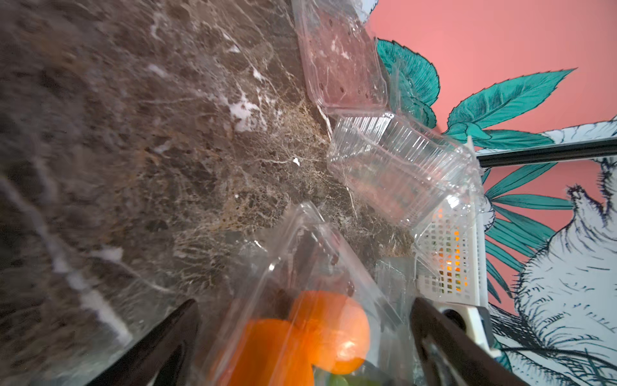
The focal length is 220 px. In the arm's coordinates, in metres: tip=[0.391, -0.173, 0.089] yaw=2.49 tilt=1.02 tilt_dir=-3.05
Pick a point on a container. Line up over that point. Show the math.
Container: at (345, 83)
Where the gripper would land: (219, 281)
Gap right in the picture ≈ 0.158 m
Gap up in the picture ≈ 0.201 m
Picture right, in the arm's axes = (cos(yaw), sin(yaw)) = (cos(2.49), sin(2.49)) = (-0.795, 0.606)
Picture up, in the arm's axes = (-sin(yaw), cos(yaw)) = (-0.606, -0.795)
Move = gap right × picture right + gap up × picture up = 0.158 × (-0.795, 0.606) + 0.201 × (-0.606, -0.795) = (-0.247, -0.064) m
Goal = tip + move = (0.391, -0.173) + (-0.247, -0.064) = (0.144, -0.237) m
Length of the move = √((-0.247)² + (-0.064)²) = 0.255 m
Lined up before the move (within 0.02 m)? 0.255 ≥ 0.02, so no
